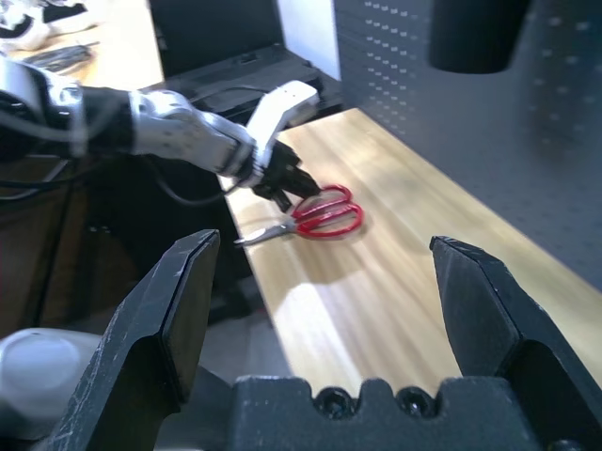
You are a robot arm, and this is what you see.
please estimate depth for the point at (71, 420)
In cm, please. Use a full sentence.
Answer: Looking through the camera, the point at (71, 420) is about 6.3cm away.
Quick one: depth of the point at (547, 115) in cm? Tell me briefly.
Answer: Measured from the camera, the point at (547, 115) is 33.3cm away.
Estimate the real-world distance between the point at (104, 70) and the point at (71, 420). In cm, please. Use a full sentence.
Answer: The estimated distance from the point at (71, 420) to the point at (104, 70) is 87.8cm.
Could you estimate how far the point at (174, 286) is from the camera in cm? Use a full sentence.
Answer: Looking through the camera, the point at (174, 286) is about 9.2cm away.
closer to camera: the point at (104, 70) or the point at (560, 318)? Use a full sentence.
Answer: The nearer to the camera, of the point at (104, 70) and the point at (560, 318), is the point at (560, 318).
